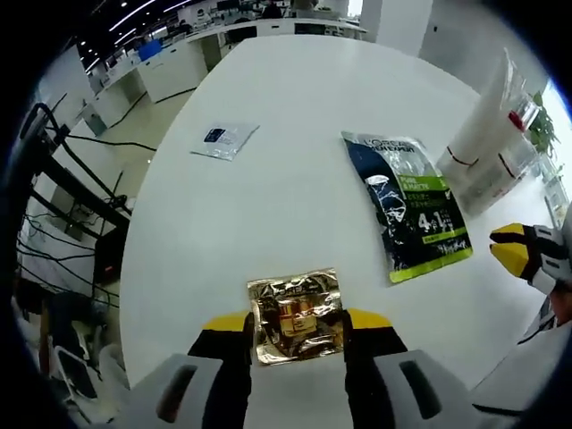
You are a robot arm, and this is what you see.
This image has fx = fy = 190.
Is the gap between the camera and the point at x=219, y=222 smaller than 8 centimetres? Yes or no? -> No
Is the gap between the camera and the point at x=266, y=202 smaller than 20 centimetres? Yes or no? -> Yes
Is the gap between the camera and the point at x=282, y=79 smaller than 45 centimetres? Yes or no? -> Yes
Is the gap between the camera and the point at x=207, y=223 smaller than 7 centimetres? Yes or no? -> No
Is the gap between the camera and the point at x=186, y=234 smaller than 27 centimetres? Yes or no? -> Yes
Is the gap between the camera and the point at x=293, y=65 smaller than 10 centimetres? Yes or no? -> No
